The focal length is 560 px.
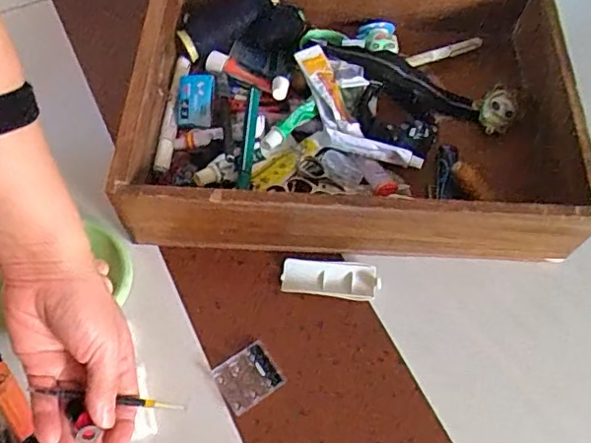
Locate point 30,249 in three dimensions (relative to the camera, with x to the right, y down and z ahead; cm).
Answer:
(-16.5, 1.7, 34.9)

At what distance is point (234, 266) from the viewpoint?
0.526 metres

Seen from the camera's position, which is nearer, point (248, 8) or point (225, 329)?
point (225, 329)

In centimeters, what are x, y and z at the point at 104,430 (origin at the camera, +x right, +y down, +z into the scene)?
(-12.8, 14.1, 37.8)

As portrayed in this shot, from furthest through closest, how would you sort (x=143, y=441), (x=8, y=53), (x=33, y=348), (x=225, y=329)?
(x=225, y=329) > (x=143, y=441) > (x=33, y=348) > (x=8, y=53)

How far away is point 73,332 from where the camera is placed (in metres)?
0.358

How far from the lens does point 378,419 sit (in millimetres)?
465

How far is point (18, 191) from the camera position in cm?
33.9

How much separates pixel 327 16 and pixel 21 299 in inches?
18.27

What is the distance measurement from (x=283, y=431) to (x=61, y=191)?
25.7 cm

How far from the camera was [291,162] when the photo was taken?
21.12 inches

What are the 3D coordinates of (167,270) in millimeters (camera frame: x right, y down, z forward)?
(-118, 45, 521)

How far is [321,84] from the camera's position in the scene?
0.563 m

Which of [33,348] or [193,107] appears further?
[193,107]

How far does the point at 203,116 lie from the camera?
0.557 metres

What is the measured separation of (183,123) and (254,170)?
0.089m

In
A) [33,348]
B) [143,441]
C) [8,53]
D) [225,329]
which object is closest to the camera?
[8,53]

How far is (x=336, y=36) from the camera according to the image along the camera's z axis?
0.621 meters

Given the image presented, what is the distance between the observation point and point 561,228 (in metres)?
0.475

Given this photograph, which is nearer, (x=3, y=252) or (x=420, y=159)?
(x=3, y=252)

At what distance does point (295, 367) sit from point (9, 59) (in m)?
0.317

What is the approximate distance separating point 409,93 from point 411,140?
0.277 feet

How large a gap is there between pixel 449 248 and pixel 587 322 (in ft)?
0.461
